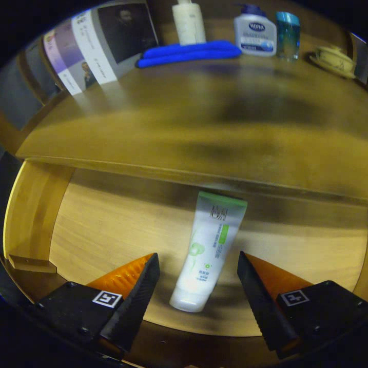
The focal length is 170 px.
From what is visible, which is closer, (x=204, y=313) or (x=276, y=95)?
(x=276, y=95)

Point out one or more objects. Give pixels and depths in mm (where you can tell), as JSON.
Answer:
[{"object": "wooden drawer", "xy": [33, 220]}, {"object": "teal glass", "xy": [288, 34]}, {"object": "folded blue cloth", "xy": [189, 53]}, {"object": "saucer", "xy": [321, 64]}, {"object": "countertop", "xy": [228, 127], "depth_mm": 90}, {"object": "white pump bottle", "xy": [188, 21]}]

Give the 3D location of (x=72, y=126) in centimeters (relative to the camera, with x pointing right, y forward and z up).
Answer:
(-11.2, 13.2, 6.7)

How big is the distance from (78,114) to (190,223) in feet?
0.64

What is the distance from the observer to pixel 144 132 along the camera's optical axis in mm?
100

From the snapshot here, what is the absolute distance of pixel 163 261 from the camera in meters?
0.17

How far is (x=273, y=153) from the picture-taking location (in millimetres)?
77

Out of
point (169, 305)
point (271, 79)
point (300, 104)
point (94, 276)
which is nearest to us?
point (300, 104)

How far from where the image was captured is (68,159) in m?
0.11

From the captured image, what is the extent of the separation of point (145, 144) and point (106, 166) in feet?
0.10

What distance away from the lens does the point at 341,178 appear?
2.44 inches

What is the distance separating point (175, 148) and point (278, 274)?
0.12m

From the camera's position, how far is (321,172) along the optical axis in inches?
2.62

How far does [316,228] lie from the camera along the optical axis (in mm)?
149

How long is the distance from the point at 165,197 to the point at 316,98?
21.2 cm

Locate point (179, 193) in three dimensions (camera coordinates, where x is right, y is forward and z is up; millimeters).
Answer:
(-6, 210, -13)

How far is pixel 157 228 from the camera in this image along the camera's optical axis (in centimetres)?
19.5

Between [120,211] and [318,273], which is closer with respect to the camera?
[318,273]
